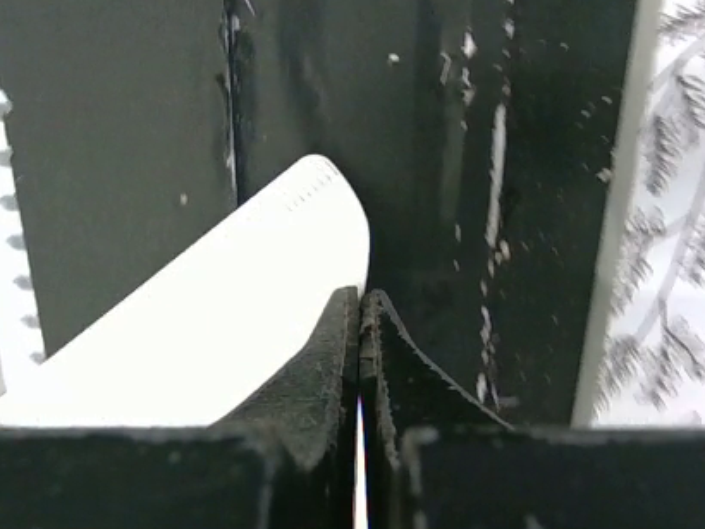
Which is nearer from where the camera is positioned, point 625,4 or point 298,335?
point 625,4

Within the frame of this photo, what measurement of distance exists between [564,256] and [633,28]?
0.053 meters

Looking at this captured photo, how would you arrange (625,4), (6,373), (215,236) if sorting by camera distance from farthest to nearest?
(6,373) → (215,236) → (625,4)

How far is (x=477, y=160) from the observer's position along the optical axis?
0.487 feet

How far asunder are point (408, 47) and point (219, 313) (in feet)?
0.245

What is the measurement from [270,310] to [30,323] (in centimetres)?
6.5

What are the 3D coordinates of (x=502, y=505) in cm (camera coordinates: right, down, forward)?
(0.7, 1.1, 3.2)

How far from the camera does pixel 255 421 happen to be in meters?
0.081

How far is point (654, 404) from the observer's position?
169 millimetres

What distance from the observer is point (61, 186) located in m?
0.159

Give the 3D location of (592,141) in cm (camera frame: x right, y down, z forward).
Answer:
(5.3, -2.7, 14.7)

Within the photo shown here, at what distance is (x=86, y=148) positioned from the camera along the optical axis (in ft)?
0.506

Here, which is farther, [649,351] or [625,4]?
[649,351]

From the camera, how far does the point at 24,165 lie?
157 millimetres

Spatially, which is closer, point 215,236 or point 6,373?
point 215,236

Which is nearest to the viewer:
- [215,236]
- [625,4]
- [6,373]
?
[625,4]

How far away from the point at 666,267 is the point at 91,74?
13.8cm

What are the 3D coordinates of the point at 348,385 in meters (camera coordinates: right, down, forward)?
(-0.001, 0.017, 0.094)

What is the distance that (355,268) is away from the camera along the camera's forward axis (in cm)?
15.6

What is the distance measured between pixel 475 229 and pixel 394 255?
0.77 inches

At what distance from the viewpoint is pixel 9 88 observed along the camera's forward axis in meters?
0.151

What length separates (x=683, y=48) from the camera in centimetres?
13.6

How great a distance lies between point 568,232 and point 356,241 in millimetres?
49
